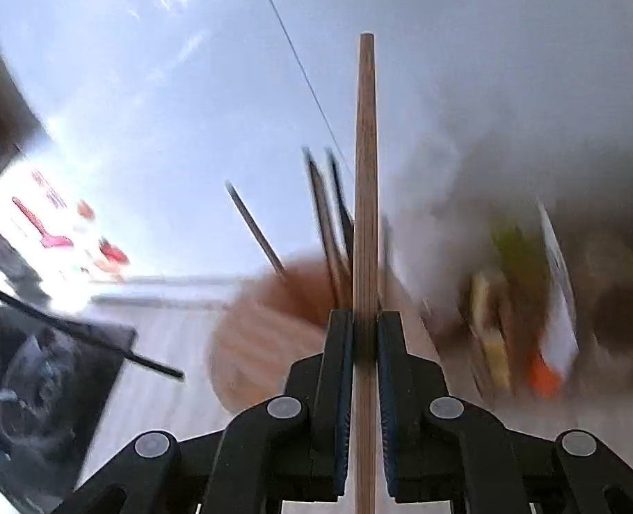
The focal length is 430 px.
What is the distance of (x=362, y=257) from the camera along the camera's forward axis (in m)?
0.124

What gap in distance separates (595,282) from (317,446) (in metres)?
0.320

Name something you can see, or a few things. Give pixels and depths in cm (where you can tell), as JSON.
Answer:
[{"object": "light wooden chopstick", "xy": [365, 173]}, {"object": "round wooden holder", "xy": [263, 340], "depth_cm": 28.8}]

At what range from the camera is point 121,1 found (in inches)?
11.57

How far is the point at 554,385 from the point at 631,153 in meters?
0.220

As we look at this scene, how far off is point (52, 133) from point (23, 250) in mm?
444

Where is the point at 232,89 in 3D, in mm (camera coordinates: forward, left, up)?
(349, 76, 143)

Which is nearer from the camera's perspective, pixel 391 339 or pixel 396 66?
pixel 391 339

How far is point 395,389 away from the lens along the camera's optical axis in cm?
8.4

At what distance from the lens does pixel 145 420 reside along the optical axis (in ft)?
1.768

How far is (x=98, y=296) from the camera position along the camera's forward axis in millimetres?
765

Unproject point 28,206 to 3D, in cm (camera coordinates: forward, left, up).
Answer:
(60.4, 48.7, 7.1)

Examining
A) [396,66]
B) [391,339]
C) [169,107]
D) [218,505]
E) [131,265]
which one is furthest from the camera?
[131,265]

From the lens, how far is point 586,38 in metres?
0.230

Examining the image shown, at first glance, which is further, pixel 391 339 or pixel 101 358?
pixel 101 358

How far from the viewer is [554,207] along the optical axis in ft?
1.184

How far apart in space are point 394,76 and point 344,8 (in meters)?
0.066

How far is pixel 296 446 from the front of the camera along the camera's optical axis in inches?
2.90
